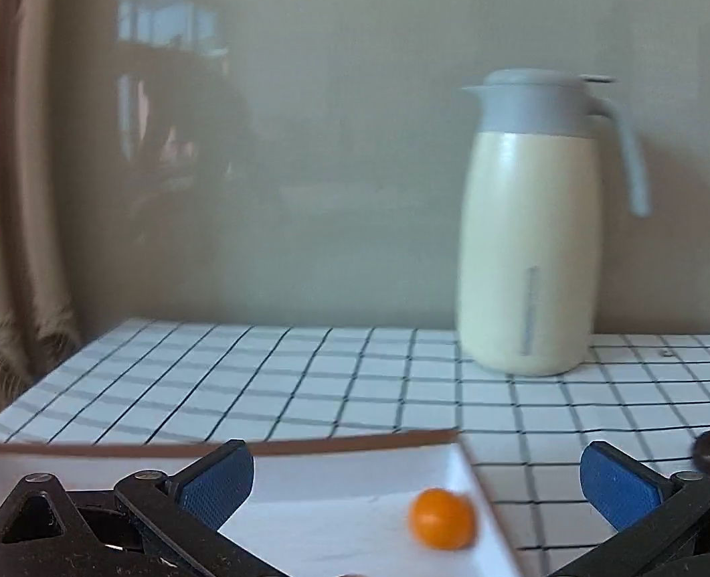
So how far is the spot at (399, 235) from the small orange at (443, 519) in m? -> Looks like 0.37 metres.
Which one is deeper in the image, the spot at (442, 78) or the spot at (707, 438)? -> The spot at (442, 78) is more distant.
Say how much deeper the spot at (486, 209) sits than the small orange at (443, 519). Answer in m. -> 0.18 metres more distance.
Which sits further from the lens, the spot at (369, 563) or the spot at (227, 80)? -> I'd go with the spot at (227, 80).
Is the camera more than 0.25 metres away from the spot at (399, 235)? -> Yes
